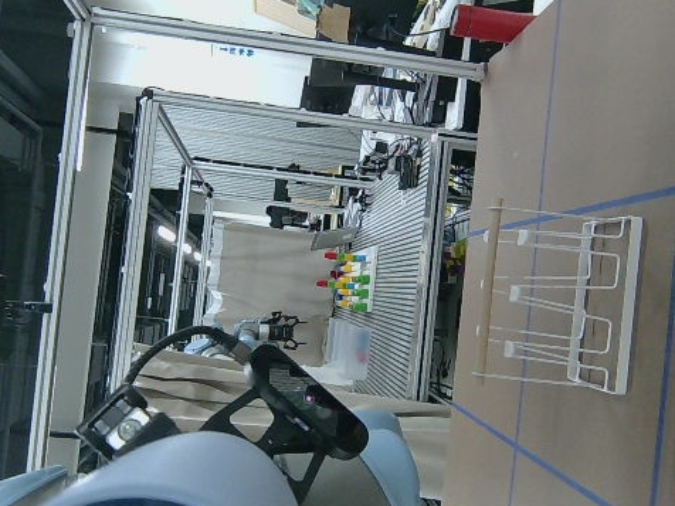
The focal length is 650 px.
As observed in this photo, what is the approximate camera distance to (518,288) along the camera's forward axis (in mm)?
1194

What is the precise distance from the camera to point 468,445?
1.379 metres

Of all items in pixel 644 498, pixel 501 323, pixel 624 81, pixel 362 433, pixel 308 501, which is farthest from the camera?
pixel 501 323

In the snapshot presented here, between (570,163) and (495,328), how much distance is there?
0.387 meters

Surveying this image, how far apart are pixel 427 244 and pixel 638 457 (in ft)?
4.583

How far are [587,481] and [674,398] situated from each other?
8.86 inches

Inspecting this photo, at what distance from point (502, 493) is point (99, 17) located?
1374 millimetres

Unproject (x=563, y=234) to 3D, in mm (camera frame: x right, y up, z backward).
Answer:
(356, 29, -1032)

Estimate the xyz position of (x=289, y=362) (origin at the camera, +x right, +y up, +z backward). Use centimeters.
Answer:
(-2.9, -6.7, -40.0)

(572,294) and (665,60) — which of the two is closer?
(665,60)

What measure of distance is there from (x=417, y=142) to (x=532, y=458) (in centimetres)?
149.2

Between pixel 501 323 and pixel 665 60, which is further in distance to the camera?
pixel 501 323

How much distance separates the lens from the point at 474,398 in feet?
4.531

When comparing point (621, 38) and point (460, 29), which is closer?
point (621, 38)

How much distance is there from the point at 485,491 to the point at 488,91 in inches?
34.46

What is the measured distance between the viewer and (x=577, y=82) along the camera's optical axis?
3.472 ft

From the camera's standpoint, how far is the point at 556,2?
3.869 feet

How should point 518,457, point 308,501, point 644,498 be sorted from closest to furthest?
point 308,501 → point 644,498 → point 518,457

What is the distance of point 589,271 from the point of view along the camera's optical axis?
0.942m

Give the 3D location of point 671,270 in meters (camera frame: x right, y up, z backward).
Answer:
(0.386, -0.020, -0.757)

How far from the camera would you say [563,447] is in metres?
0.967

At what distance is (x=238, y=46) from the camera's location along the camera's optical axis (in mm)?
1536

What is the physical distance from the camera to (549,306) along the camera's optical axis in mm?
1054
